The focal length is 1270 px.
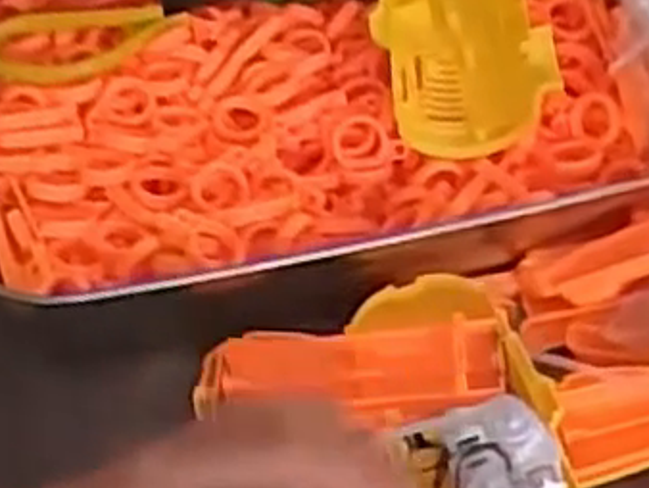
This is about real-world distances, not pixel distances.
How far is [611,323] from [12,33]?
0.295 m

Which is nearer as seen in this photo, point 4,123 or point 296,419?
point 296,419

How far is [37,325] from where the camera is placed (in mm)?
515

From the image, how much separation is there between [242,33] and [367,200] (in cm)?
11.8

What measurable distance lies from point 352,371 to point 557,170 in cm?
12.8

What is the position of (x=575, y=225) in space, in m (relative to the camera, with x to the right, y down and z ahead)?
(0.103, -0.008, 0.519)

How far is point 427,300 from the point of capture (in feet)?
1.628

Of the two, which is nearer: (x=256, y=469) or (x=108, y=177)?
(x=256, y=469)

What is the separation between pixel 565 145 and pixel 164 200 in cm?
17.1

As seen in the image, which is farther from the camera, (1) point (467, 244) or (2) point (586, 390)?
(1) point (467, 244)

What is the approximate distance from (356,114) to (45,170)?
0.440 feet

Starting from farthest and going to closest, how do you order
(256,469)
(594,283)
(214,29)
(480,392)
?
(214,29) > (594,283) > (480,392) > (256,469)

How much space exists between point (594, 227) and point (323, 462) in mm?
194

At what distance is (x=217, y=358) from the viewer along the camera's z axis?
49.8 cm

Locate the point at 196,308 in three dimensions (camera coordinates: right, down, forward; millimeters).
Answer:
(-50, 25, 497)

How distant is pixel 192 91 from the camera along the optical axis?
569 mm

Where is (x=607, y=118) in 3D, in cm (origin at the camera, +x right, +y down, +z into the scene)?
(12.2, -5.4, 54.3)

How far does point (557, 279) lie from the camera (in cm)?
51.6

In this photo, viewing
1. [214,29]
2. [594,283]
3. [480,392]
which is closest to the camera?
[480,392]

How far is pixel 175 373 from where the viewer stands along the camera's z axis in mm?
523

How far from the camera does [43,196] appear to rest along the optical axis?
0.530 metres

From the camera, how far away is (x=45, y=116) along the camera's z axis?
1.844 feet

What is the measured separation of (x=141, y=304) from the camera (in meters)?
0.499
